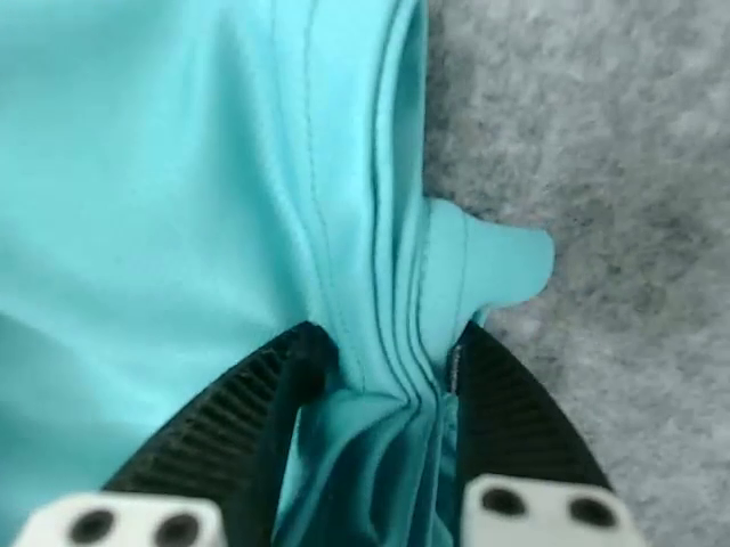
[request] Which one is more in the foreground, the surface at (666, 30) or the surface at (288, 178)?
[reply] surface at (666, 30)
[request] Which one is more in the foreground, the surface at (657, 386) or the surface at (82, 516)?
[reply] surface at (82, 516)
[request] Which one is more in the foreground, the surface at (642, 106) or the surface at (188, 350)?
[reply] surface at (642, 106)
